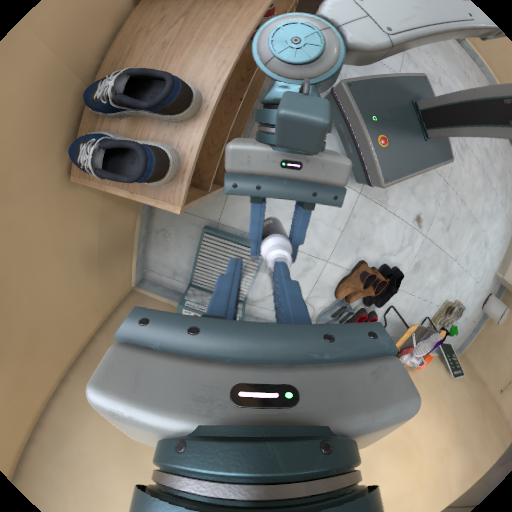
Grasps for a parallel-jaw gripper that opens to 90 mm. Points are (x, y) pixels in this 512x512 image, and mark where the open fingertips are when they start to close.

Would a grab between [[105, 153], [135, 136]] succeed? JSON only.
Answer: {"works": false, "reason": "finger_hits_object"}

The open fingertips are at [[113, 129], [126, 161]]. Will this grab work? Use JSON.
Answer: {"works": true}

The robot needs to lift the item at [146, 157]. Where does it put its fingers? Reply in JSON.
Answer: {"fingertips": [[117, 185], [127, 134]]}

